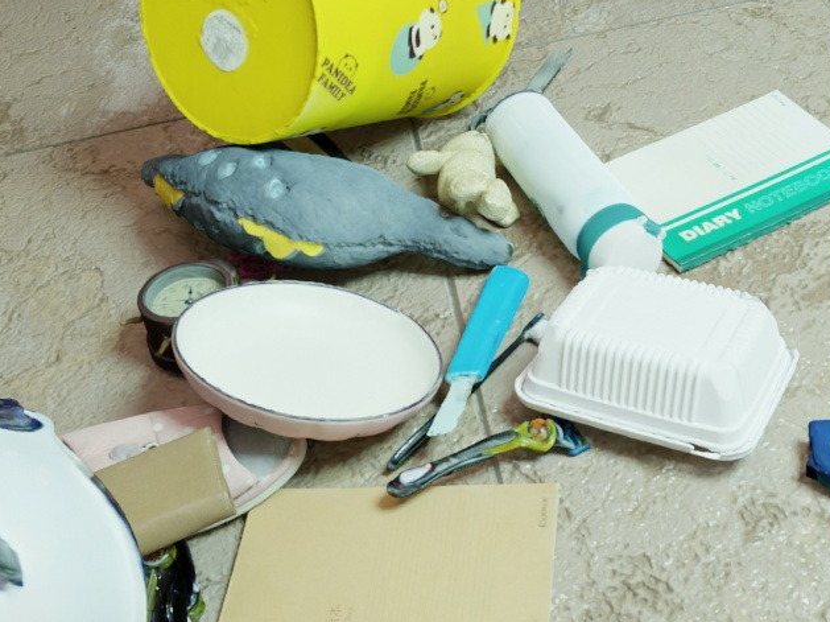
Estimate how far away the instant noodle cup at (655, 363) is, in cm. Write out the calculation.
Edge pixels: (540, 322), (783, 390)
Actual span across the line of sight: about 17.5 cm
Apparent span = sqrt((783 - 540)^2 + (390 - 322)^2) = 252 px
Focal length: about 1210 px
Depth = focal length * actual span / apparent span = 1210 * 17.5 / 252 = 84.0 cm
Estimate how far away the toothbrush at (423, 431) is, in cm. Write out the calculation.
Edge pixels: (385, 471), (544, 317)
Actual span across the line of sight: about 16.0 cm
Apparent span = sqrt((544 - 385)^2 + (471 - 317)^2) = 221 px
Depth = focal length * actual span / apparent span = 1210 * 16.0 / 221 = 87.6 cm
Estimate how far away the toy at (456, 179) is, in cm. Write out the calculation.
Edge pixels: (466, 130), (506, 227)
Actual span across the line of sight: about 8.6 cm
Apparent span = sqrt((506 - 466)^2 + (227 - 130)^2) = 105 px
Depth = focal length * actual span / apparent span = 1210 * 8.6 / 105 = 99.1 cm
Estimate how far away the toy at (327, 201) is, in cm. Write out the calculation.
Edge pixels: (153, 189), (512, 246)
Actual span across the line of sight: about 29.6 cm
Apparent span = sqrt((512 - 153)^2 + (246 - 189)^2) = 363 px
Depth = focal length * actual span / apparent span = 1210 * 29.6 / 363 = 98.7 cm
